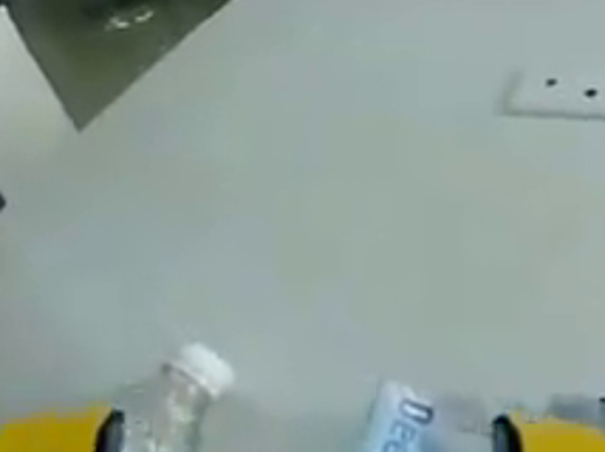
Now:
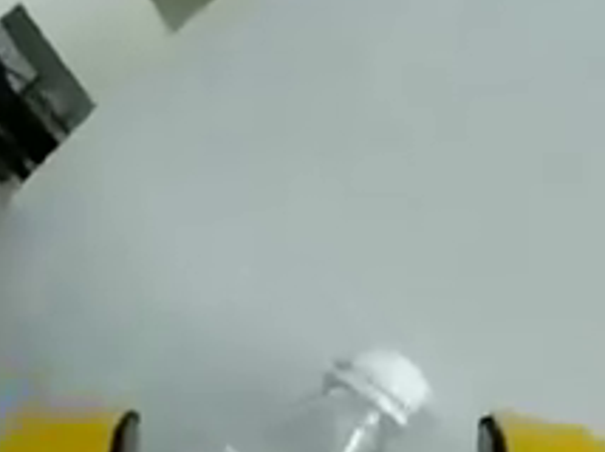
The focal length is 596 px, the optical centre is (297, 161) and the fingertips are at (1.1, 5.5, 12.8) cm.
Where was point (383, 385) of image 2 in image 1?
[198, 368]
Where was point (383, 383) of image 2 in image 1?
[198, 366]
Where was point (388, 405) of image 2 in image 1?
[203, 381]
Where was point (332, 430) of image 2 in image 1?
[166, 403]
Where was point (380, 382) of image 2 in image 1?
[195, 366]
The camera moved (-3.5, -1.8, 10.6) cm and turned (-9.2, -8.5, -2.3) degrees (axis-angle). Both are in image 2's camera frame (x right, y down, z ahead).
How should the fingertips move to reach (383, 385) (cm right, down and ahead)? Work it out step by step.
In image 1: (198, 368)
Lens distortion: noticeable, but triangulation still works here
Corrected for the turn = (198, 368) rotated by (9.2, 8.5, 2.3) degrees = (284, 261)
Disparity in y = 261 − 385 = -124 px
Pixels from centre = 261 − 161 = 100 px
Depth = (focal length × move down − pixels from centre × move ahead) ÷ disparity = (596 × (-1.8) − 100 × 10.6) ÷ (-124) = (-1072.8 − 1060) ÷ (-124) = -2132.8 ÷ (-124) = 17.2 cm
Right of the camera ≈ 2.6 cm
Down from the camera ≈ 6.9 cm
From the fingertips = (right, down, depth) − fingertips = (2.6, 6.9, 17.2) − (1.1, 5.5, 12.8) = (1.5, 1.4, 4.4) cm
Between the fingers? no
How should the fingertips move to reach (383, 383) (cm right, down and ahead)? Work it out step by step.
In image 1: (198, 366)
Lens distortion: noticeable, but triangulation still works here
Corrected for the turn = (198, 366) rotated by (9.2, 8.5, 2.3) degrees = (284, 259)
Disparity in y = 259 − 383 = -124 px
Pixels from centre = 259 − 161 = 98 px
Depth = (focal length × move down − pixels from centre × move ahead) ÷ disparity = (596 × (-1.8) − 98 × 10.6) ÷ (-124) = (-1072.8 − 1038.8) ÷ (-124) = -2111.6 ÷ (-124) = 17.0 cm
Right of the camera ≈ 2.6 cm
Down from the camera ≈ 6.7 cm
From the fingertips = (right, down, depth) − fingertips = (2.6, 6.7, 17.0) − (1.1, 5.5, 12.8) = (1.5, 1.2, 4.2) cm
Between the fingers? no
